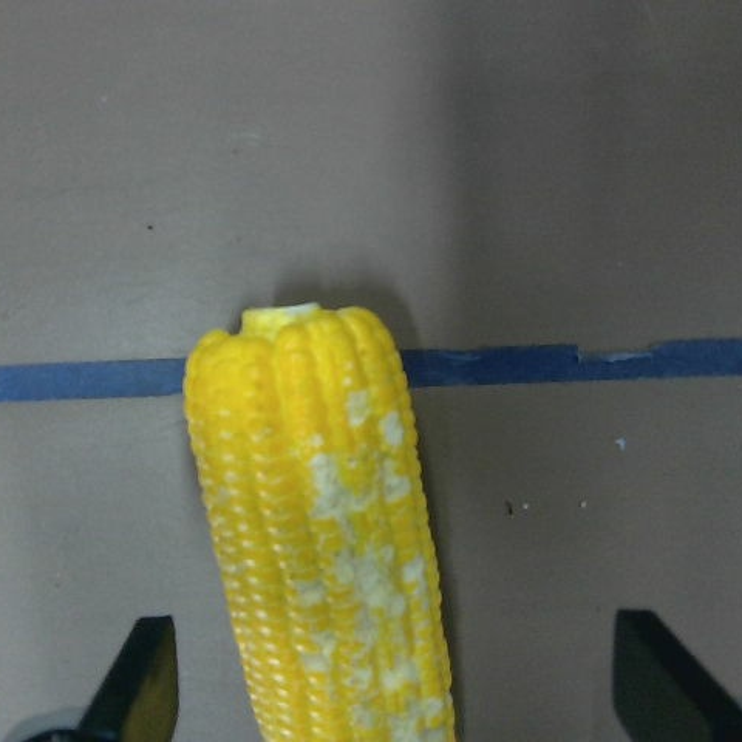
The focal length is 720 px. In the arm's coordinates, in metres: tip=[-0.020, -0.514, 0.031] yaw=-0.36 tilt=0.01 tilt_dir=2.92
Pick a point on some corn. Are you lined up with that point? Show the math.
Corn: pixel (303, 436)
Going straight down, the gripper lands at: (389, 630)
Gap right in the picture ≈ -0.017 m
Gap up in the picture ≈ 0.046 m
Picture right, in the arm's axes = (cos(yaw), sin(yaw)) = (cos(-0.36), sin(-0.36)) = (0.936, -0.352)
Picture up, in the arm's axes = (-sin(yaw), cos(yaw)) = (0.352, 0.936)
Move = gap right × picture right + gap up × picture up = -0.017 × (0.936, -0.352) + 0.046 × (0.352, 0.936) = (0.000, 0.049) m
New position = tip + move = (-0.020, -0.514) + (0.000, 0.049) = (-0.020, -0.465) m
Distance to move = √(0.000² + 0.049²) = 0.049 m
Lined up (within 0.02 m)? 0.049 ≥ 0.02, so no
